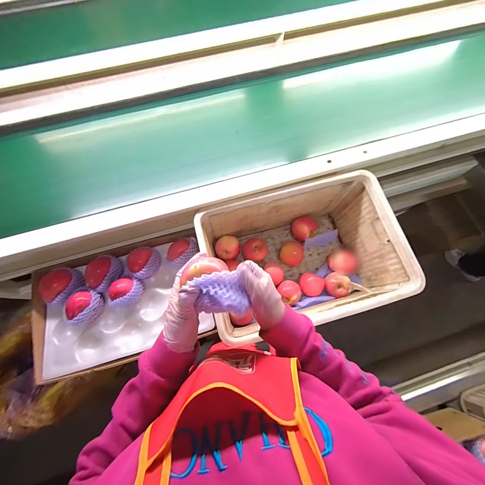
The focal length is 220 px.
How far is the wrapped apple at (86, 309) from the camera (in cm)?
62.1
